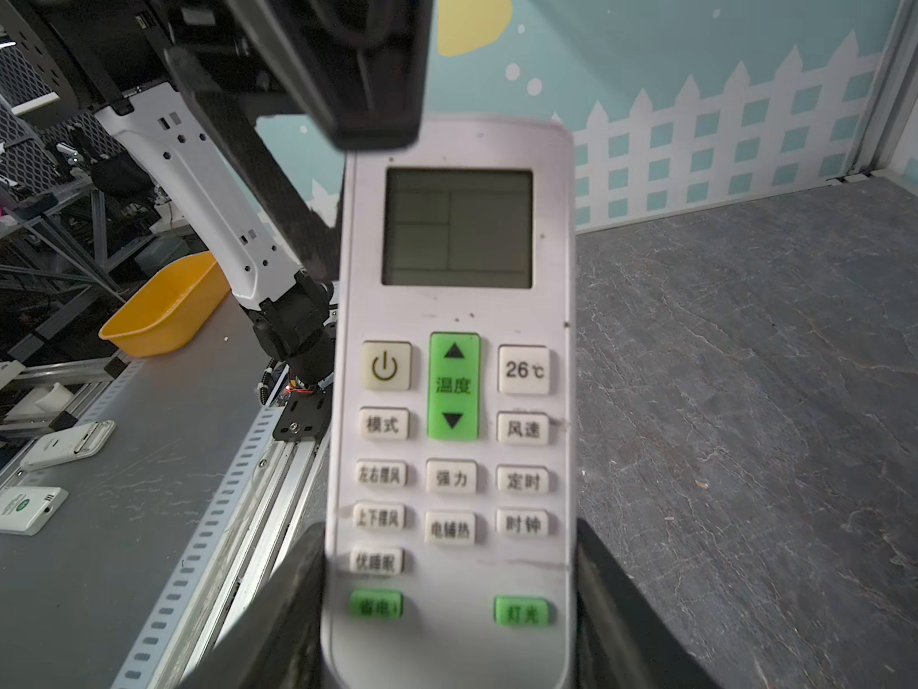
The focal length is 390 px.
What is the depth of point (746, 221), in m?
0.516
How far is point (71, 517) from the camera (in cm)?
48.8
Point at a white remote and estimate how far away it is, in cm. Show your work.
Position in the image: (451, 508)
Edge pixels: (336, 402), (574, 403)
Apparent span = sqrt((574 - 336)^2 + (403 - 402)^2) = 238 px
Real span ≈ 5.0 cm
Depth = focal length * real span / apparent span = 390 * 5.0 / 238 = 8.2 cm
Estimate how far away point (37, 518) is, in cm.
48.7
